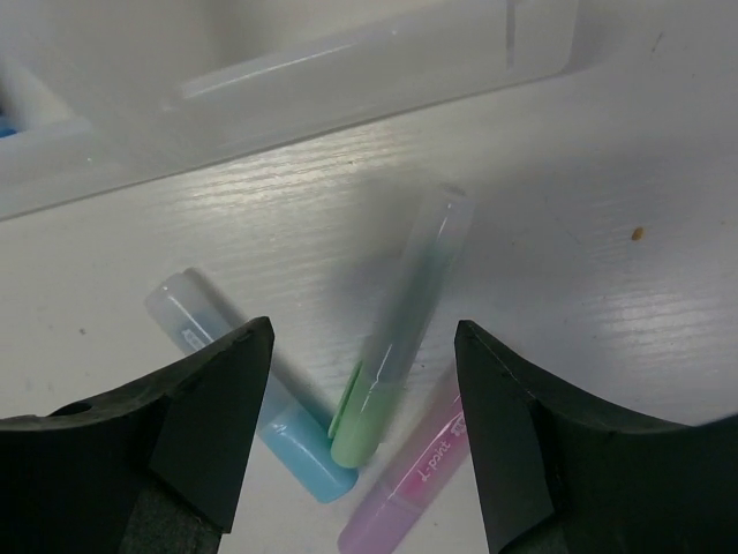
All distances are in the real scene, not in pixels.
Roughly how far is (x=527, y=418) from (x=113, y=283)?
188 millimetres

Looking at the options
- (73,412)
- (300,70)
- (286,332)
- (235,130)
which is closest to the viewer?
(73,412)

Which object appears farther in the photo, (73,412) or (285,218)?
(285,218)

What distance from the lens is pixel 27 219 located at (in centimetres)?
19.7

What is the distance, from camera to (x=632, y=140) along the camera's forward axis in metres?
0.151

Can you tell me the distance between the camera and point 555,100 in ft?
0.497

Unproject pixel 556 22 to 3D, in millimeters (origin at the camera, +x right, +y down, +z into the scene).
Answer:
(51, -72, 129)

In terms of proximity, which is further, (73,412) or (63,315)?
(63,315)

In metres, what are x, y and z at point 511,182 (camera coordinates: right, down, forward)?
(0.047, -0.032, 0.161)

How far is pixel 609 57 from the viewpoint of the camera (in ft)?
0.477

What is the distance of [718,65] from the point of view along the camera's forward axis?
0.141m

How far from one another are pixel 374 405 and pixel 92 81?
0.456ft

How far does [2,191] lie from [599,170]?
208mm

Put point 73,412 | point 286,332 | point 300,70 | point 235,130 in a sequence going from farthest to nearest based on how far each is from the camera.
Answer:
point 286,332, point 235,130, point 300,70, point 73,412

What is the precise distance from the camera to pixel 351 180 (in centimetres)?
17.0

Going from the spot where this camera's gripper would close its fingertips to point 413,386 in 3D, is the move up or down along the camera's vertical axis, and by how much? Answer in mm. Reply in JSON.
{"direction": "down", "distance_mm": 28}

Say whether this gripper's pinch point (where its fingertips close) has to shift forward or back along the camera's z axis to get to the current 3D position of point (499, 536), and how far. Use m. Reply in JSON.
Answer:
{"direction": "back", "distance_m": 0.053}

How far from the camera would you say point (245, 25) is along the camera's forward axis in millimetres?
160

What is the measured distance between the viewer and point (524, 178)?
0.525 feet

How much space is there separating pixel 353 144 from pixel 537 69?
67mm

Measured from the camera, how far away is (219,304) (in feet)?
0.630

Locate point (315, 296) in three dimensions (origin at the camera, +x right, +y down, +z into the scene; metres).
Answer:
(-0.026, 0.009, 0.185)

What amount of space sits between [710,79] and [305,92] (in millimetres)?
128

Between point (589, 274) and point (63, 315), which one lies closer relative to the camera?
point (589, 274)

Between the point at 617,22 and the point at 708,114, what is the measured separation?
0.139 ft

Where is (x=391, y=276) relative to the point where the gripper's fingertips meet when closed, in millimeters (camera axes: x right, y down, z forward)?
(11, -18, 28)

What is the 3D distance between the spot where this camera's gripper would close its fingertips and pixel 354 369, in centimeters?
3.9
